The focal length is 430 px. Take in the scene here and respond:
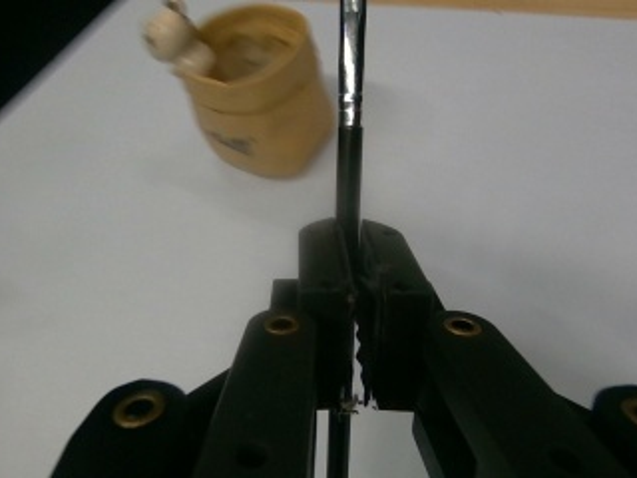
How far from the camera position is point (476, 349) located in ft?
0.22

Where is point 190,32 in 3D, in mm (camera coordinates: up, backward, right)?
(105, -217, -65)

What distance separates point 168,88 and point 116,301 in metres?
0.20

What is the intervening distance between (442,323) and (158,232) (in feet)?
0.78

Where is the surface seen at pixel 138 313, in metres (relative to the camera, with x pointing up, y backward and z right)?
(-0.043, -0.244, -0.103)

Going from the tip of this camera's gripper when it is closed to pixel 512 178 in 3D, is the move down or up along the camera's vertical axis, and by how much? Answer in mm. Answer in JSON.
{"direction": "up", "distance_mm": 39}

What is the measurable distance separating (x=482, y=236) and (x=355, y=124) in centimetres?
15.5

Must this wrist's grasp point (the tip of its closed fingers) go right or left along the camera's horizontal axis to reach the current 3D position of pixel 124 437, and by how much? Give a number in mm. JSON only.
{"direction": "left", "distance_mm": 29}

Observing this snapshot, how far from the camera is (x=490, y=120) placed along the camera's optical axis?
25.6 centimetres

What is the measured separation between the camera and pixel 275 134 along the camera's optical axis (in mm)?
236

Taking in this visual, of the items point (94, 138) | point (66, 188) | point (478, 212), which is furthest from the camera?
point (94, 138)

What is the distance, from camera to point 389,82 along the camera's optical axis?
0.29 meters

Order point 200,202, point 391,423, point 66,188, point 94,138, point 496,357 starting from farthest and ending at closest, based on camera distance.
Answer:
point 94,138 > point 66,188 > point 200,202 > point 391,423 > point 496,357

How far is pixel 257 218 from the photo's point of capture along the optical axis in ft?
0.85

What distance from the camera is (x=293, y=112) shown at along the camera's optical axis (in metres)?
0.23

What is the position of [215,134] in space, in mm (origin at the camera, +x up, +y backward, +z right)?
(61, -252, -60)

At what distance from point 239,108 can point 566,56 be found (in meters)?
0.20

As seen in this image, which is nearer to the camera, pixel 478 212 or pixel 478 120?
pixel 478 212

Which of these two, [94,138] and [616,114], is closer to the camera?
[616,114]

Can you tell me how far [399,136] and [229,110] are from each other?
0.345 feet

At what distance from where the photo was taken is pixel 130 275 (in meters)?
0.26

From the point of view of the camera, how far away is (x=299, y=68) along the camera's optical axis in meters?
0.22

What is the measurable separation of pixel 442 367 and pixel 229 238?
0.21m

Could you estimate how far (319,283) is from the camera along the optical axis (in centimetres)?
7.7

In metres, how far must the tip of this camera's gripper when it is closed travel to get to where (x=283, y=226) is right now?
0.14

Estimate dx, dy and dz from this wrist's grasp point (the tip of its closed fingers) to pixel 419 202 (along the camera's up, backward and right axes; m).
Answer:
(0.026, -0.125, 0.050)

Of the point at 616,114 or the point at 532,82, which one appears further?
the point at 532,82
